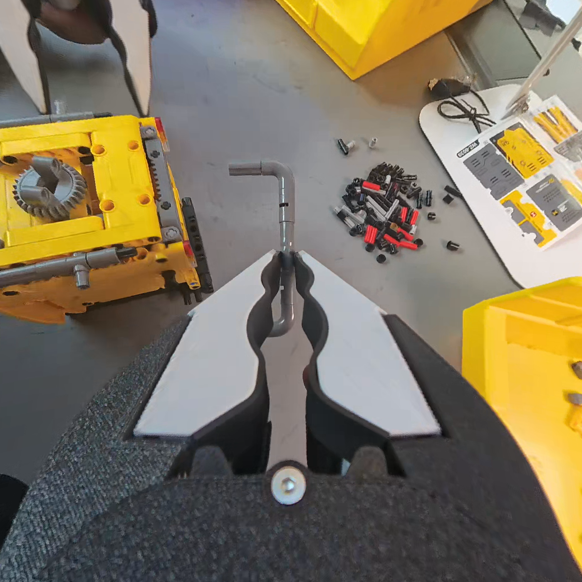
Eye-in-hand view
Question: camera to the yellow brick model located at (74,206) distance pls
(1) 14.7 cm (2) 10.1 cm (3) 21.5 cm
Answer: 1

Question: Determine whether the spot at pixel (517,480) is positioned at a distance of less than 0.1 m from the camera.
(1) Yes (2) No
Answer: 1

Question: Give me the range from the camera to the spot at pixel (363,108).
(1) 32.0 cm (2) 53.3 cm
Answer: 1

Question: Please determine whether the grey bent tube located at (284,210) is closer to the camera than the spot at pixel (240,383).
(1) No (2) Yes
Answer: 1

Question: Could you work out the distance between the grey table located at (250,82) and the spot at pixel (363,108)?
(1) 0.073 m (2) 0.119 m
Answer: 2

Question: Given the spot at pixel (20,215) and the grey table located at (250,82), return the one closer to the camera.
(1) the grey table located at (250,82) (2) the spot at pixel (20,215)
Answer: 2

